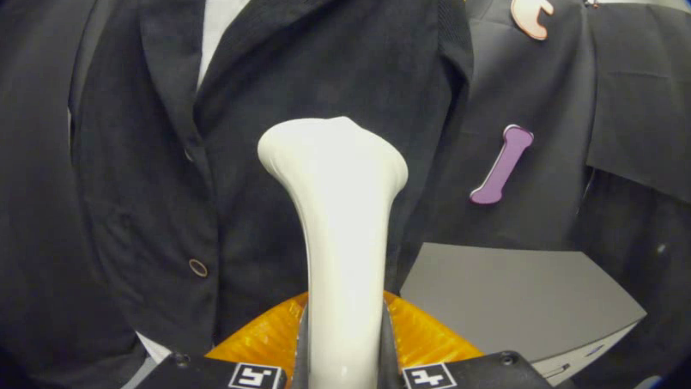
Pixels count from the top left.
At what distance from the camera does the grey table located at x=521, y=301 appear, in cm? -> ~35.0 cm
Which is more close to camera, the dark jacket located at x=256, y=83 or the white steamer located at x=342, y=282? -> The white steamer
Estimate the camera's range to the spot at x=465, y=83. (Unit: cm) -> ~21.4 cm
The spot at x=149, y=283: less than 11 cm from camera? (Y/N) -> N
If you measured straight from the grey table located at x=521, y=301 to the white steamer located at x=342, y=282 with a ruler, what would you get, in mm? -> ~396 mm
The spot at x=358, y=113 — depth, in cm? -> ~21.6 cm
